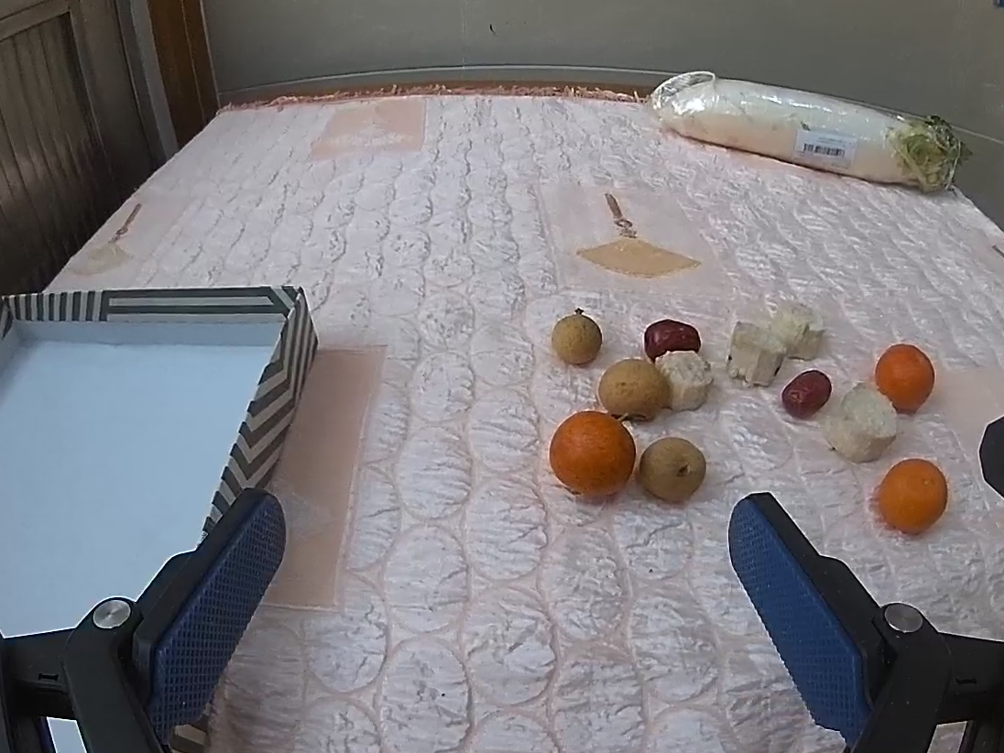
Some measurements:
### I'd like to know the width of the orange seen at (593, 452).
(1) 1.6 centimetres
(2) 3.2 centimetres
2

